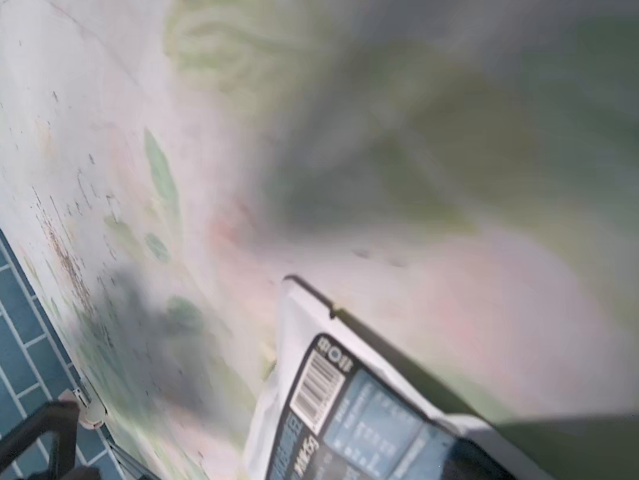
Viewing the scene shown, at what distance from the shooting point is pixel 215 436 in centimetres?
22.6

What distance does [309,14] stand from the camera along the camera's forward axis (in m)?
0.081

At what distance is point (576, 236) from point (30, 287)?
2.551ft

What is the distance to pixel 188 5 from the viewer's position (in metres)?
0.102

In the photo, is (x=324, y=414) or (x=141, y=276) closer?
(x=324, y=414)

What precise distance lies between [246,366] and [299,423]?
0.119 feet

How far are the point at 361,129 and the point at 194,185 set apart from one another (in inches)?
2.86

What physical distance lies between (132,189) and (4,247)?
63.6cm

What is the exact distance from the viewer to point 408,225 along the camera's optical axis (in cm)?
8.6

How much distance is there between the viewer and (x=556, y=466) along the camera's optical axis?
8.6cm

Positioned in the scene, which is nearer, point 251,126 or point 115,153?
point 251,126

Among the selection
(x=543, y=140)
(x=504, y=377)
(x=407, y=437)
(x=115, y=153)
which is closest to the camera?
(x=543, y=140)

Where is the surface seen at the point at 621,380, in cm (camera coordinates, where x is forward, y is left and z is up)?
(7.2, -4.8, -2.1)

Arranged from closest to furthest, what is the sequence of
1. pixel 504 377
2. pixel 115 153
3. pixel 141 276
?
1. pixel 504 377
2. pixel 115 153
3. pixel 141 276

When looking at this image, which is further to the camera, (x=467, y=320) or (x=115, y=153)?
(x=115, y=153)

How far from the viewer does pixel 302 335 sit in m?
0.122

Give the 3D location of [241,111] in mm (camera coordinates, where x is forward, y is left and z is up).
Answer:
(105, 21, 32)

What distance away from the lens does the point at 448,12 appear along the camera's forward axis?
0.218ft

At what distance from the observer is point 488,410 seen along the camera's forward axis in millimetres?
91

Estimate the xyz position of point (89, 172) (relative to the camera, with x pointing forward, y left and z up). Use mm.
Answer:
(200, 126, 34)

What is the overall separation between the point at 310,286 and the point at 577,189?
0.066 meters

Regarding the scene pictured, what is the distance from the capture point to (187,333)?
0.194 m

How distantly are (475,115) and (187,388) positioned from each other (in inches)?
8.50
